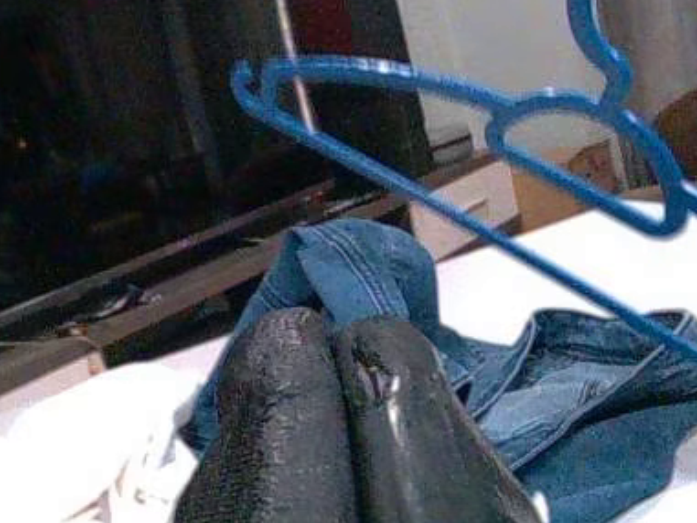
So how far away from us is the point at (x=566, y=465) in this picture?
around 13.5 inches
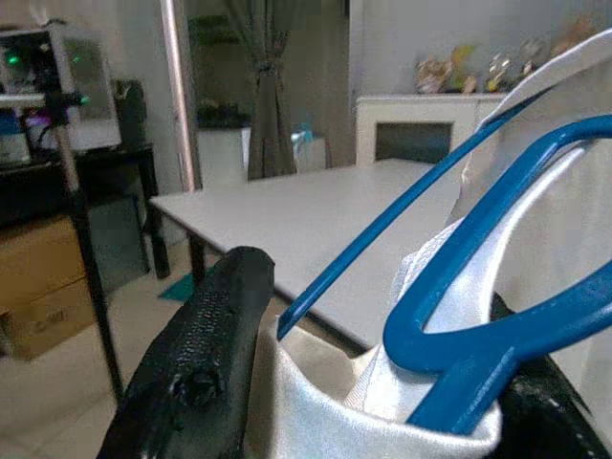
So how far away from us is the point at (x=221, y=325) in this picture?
around 2.6 inches
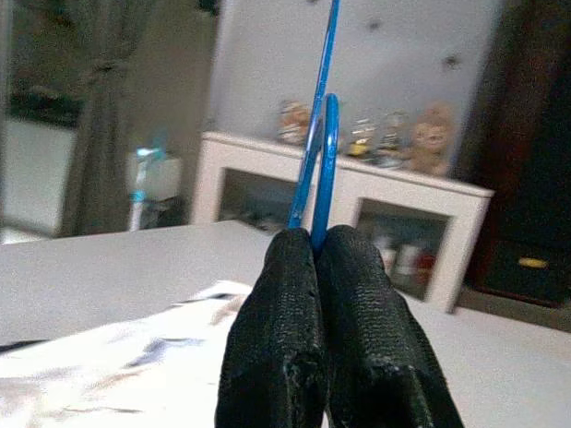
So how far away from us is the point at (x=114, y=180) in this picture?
around 49.1 inches
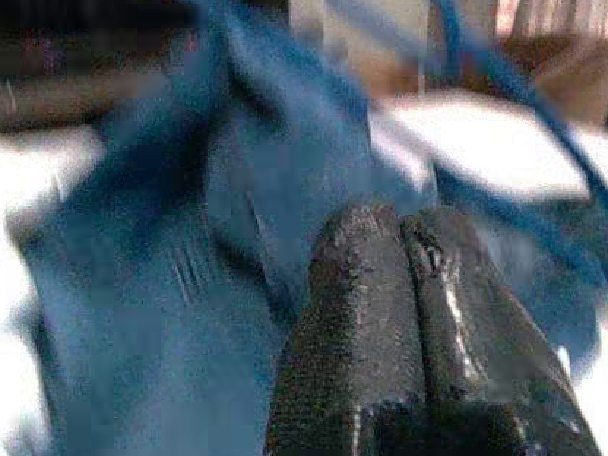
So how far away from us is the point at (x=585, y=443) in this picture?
around 2.2 inches
